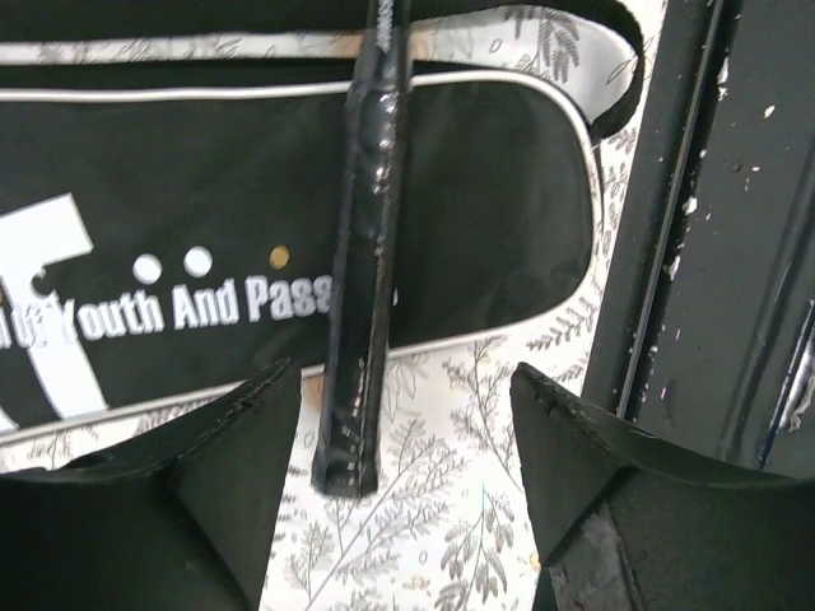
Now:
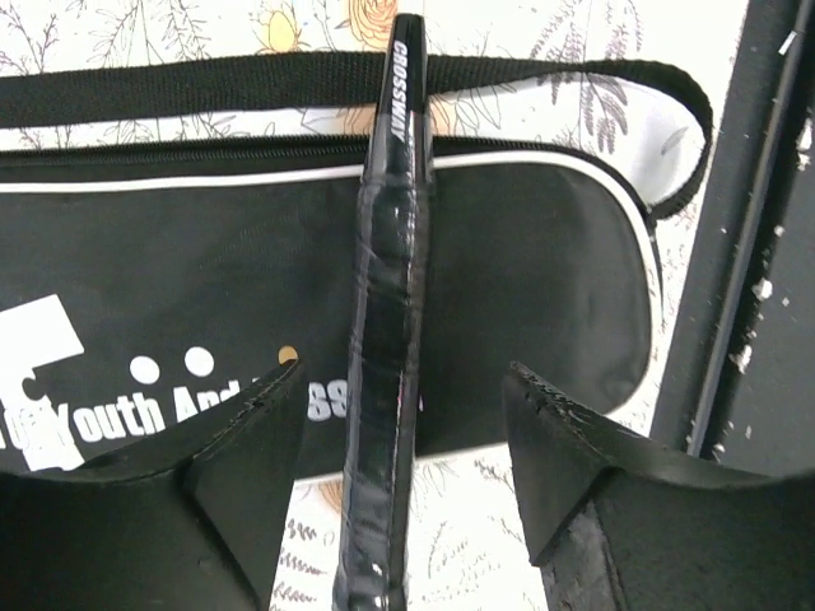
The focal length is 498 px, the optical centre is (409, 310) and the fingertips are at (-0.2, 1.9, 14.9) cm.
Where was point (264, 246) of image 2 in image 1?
[261, 152]
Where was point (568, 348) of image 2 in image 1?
[523, 242]
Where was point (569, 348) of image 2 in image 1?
[524, 242]
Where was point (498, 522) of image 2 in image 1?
[463, 421]
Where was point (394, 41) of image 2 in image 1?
out of view
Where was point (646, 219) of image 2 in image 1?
[589, 131]
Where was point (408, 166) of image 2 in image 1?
[391, 73]
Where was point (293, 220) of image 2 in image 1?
[288, 129]
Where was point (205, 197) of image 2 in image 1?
[211, 107]
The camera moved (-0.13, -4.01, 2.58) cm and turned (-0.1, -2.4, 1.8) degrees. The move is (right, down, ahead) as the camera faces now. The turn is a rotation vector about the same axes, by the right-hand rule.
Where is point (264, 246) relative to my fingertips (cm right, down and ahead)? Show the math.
Match in image 1: (261, 152)
Lens distortion: small
Without the rotation = (261, 152) rotated by (0.1, 2.4, -1.8) degrees = (279, 157)
Disparity in y = 157 - 246 = -89 px
Pixels from centre = 157 - 310 = -153 px
Depth = (focal length * move down - pixels from centre * move ahead) / disparity = (498 * (-4.01) - (-153) * 2.58) / (-89) = (-1996.98 - (-394.74)) / (-89) = -1602.24 / (-89) = 18.0 cm
Right of the camera = (x - centre x) * depth / focal length = (264 - 409) * 18.0 / 498 = -5.2 cm
Down from the camera = (y - centre y) * depth / focal length = (246 - 310) * 18.0 / 498 = -2.3 cm
From the fingertips = (right, down, depth) - fingertips = (-5.2, -2.3, 18.0) - (-0.2, 1.9, 14.9) = (-5.0, -4.2, 3.1) cm
Is that point where the fingertips would close? no
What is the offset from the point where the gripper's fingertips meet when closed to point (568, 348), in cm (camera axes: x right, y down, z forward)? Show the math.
Match in image 1: (523, 242)
Lens distortion: small
Without the rotation = (523, 242) rotated by (0.1, 2.4, -1.8) degrees = (543, 236)
Disparity in y = 236 - 348 = -112 px
Pixels from centre = 236 - 310 = -74 px
Depth = (focal length * move down - pixels from centre * move ahead) / disparity = (498 * (-4.01) - (-74) * 2.58) / (-112) = (-1996.98 - (-190.92)) / (-112) = -1806.06 / (-112) = 16.1 cm
Right of the camera = (x - centre x) * depth / focal length = (568 - 409) * 16.1 / 498 = 5.1 cm
Down from the camera = (y - centre y) * depth / focal length = (348 - 310) * 16.1 / 498 = 1.2 cm
From the fingertips = (right, down, depth) - fingertips = (5.1, 1.2, 16.1) - (-0.2, 1.9, 14.9) = (5.3, -0.7, 1.2) cm
Is that point where the fingertips would close? no
